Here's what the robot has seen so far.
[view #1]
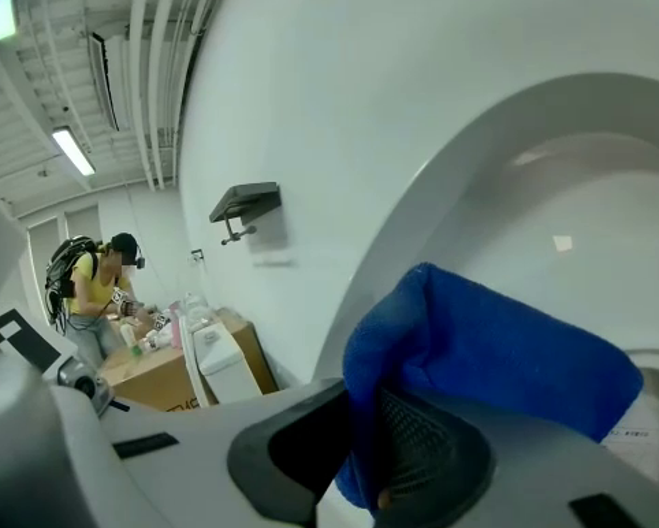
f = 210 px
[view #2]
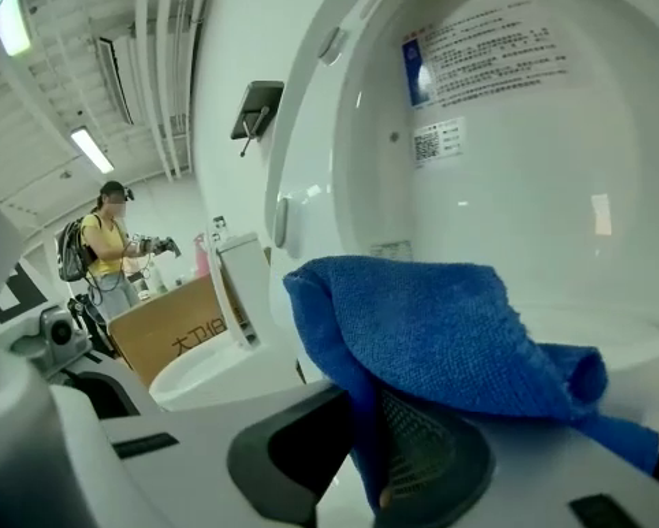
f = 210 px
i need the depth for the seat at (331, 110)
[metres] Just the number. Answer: 0.142
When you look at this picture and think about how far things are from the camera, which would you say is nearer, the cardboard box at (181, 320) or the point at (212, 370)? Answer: point at (212, 370)
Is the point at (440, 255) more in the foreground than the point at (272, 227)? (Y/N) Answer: Y
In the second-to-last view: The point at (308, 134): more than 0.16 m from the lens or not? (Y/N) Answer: Y
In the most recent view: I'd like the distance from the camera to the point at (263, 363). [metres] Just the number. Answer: 0.633
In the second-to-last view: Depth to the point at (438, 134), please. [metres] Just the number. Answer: 0.165
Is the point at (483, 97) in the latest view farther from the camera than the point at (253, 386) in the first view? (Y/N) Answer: N
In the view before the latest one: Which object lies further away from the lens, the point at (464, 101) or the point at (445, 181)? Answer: point at (464, 101)
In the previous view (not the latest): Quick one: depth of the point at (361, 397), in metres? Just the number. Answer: 0.085
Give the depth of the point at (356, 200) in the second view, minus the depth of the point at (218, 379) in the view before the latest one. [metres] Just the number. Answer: -0.266
